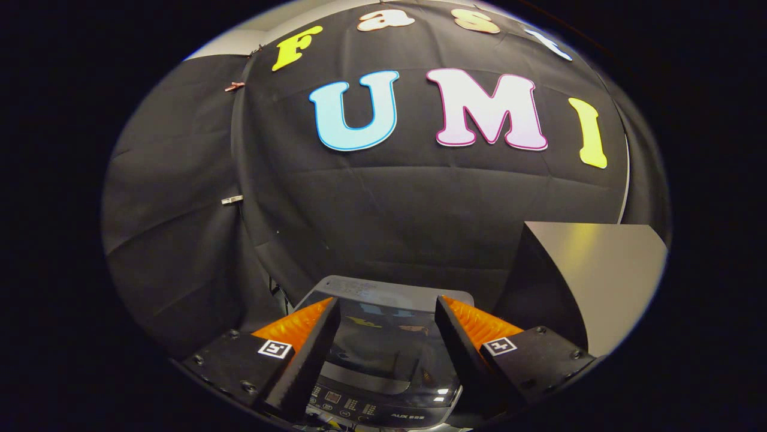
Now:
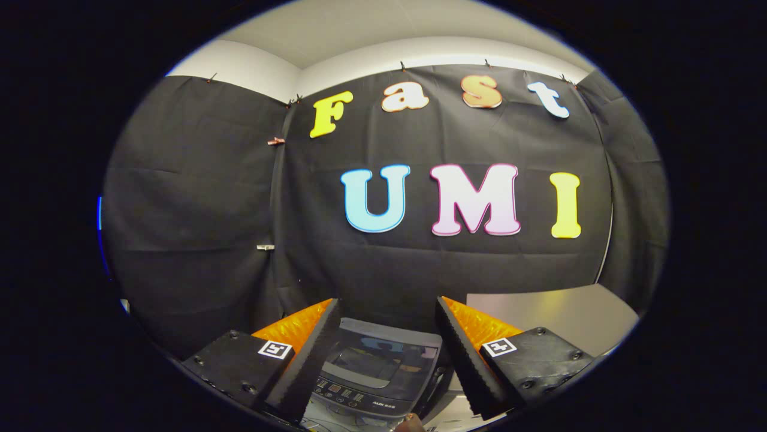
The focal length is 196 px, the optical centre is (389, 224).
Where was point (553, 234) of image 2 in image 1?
[582, 159]
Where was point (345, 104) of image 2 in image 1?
[313, 35]
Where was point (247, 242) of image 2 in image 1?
[209, 198]
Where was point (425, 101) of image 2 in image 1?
[411, 20]
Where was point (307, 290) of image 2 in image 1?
[288, 241]
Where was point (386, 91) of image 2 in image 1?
[362, 17]
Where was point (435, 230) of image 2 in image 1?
[441, 140]
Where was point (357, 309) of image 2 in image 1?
[347, 260]
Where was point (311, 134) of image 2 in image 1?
[274, 68]
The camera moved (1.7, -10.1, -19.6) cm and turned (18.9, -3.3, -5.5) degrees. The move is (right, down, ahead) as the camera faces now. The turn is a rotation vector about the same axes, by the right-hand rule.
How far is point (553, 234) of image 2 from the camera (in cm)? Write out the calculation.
In image 1: (582, 159)
Lens distortion: too large to triangulate
Depth: about 56.5 cm
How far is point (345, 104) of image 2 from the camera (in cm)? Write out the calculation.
In image 1: (313, 35)
Lens distortion: too large to triangulate
Depth: about 89.3 cm
